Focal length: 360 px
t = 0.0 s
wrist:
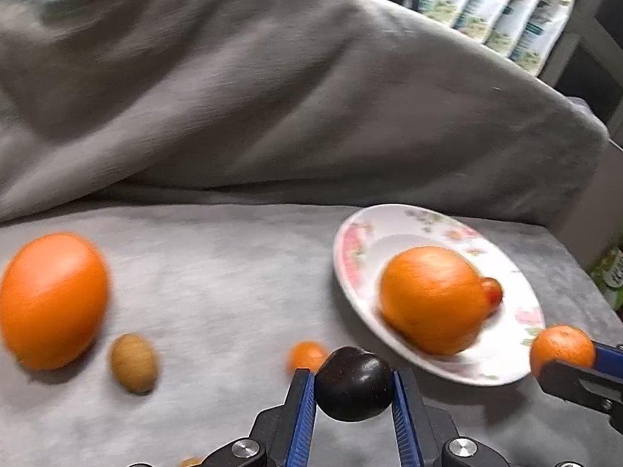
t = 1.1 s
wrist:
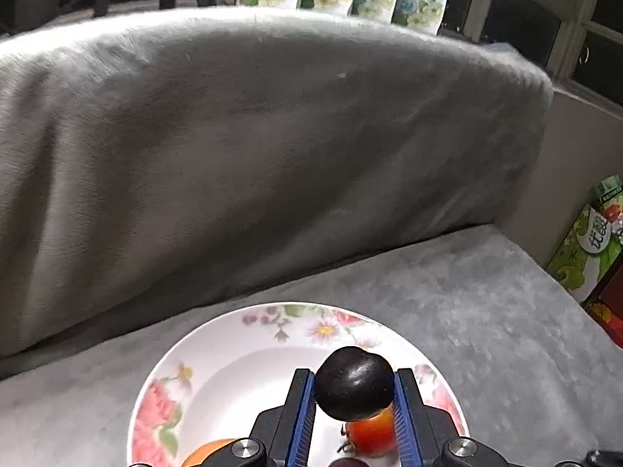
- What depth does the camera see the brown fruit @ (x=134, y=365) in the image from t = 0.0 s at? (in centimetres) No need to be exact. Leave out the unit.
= 15
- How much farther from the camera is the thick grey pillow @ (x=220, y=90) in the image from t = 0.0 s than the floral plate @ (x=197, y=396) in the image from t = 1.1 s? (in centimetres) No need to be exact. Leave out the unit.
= 3
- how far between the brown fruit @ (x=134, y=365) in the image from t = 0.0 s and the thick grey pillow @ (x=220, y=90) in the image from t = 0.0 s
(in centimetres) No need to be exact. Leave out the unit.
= 18
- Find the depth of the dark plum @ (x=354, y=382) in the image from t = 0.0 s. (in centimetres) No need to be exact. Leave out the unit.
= 11
